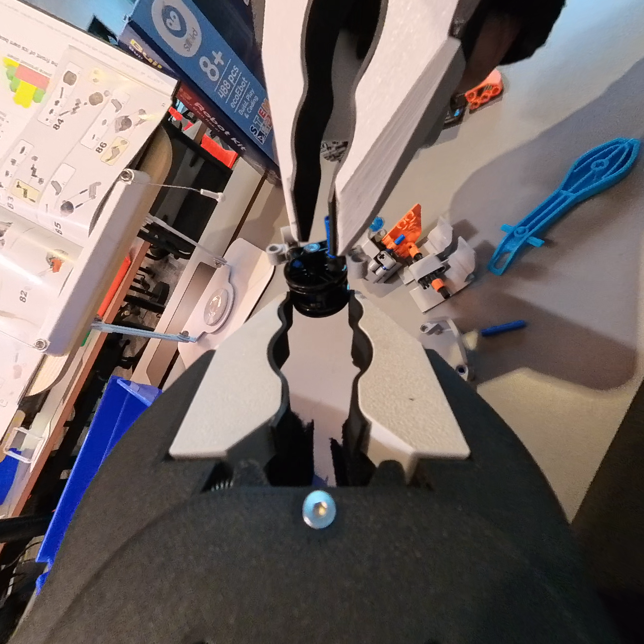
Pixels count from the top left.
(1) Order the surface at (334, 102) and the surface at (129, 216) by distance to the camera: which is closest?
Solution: The surface at (334, 102)
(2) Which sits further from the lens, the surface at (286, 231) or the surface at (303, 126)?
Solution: The surface at (286, 231)
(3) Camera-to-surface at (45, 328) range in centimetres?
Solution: 26.9 centimeters
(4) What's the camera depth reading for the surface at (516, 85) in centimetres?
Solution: 22.3 centimeters
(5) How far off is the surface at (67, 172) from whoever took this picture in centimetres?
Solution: 27.5 centimeters
